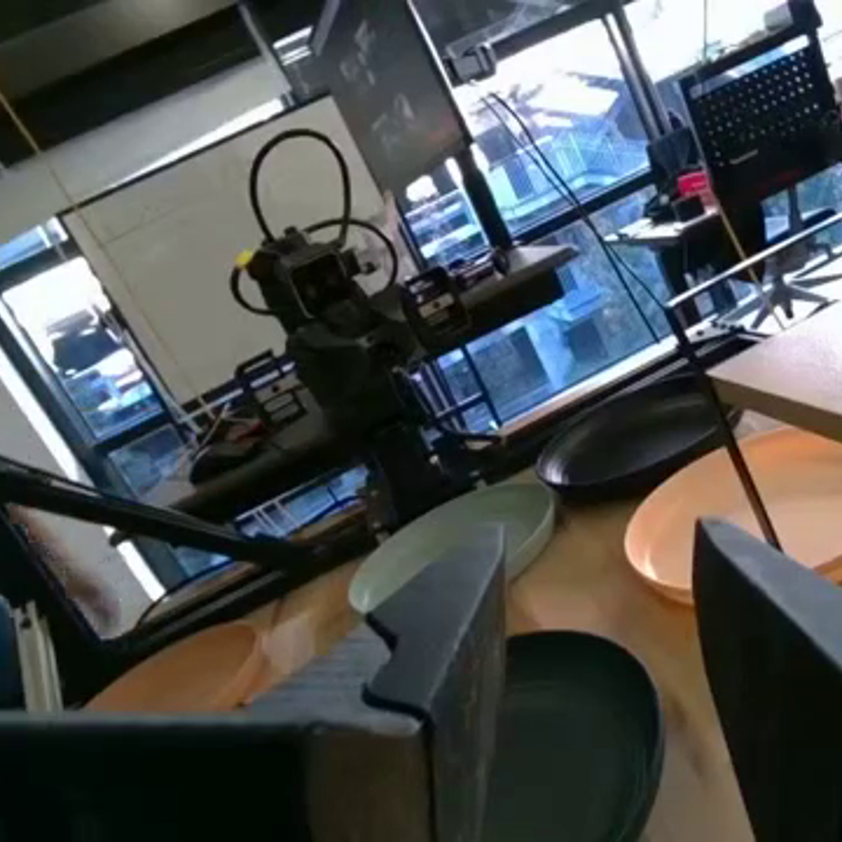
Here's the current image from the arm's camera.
Need depth of the black plate at (578,749) from the camera.
About 36.1 cm.
Based on the hand-eye camera, up or down to aim at the black plate at (578,749)?
Down.
